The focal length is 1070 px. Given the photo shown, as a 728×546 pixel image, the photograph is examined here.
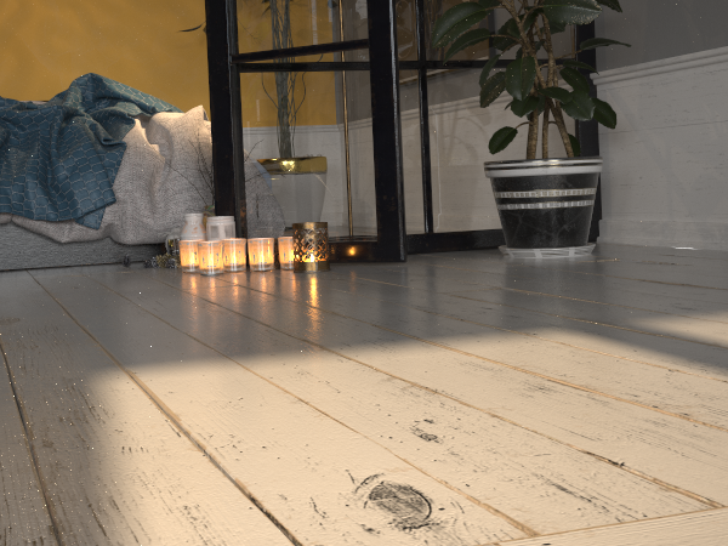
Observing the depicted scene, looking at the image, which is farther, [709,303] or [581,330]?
[709,303]

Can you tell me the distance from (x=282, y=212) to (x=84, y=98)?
1.33 meters

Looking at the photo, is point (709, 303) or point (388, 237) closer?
point (709, 303)

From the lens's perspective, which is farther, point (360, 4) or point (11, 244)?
point (11, 244)

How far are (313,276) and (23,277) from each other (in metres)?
1.02

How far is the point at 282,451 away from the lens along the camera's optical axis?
102cm

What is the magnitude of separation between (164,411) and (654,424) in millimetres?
537

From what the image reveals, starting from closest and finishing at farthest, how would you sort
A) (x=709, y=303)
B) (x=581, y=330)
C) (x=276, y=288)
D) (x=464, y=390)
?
(x=464, y=390) → (x=581, y=330) → (x=709, y=303) → (x=276, y=288)

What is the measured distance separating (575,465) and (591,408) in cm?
23

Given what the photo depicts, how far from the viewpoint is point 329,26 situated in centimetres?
319

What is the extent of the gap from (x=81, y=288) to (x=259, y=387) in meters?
1.64

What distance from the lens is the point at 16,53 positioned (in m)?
5.64

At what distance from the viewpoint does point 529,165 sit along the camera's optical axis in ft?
10.5

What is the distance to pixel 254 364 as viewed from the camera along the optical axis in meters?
1.53

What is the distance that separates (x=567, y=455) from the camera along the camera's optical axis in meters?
0.99

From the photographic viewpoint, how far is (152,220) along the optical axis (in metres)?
3.64

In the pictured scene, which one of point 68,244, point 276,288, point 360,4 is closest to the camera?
point 276,288

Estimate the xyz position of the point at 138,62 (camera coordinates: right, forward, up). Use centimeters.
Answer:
(-126, 588, 118)

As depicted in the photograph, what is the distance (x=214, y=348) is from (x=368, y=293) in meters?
0.79

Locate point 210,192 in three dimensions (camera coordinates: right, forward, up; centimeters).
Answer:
(-52, 362, 27)

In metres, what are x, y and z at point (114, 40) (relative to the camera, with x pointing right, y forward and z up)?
(-1.38, 5.82, 1.29)

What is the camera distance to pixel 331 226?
325 cm

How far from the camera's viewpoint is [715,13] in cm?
326
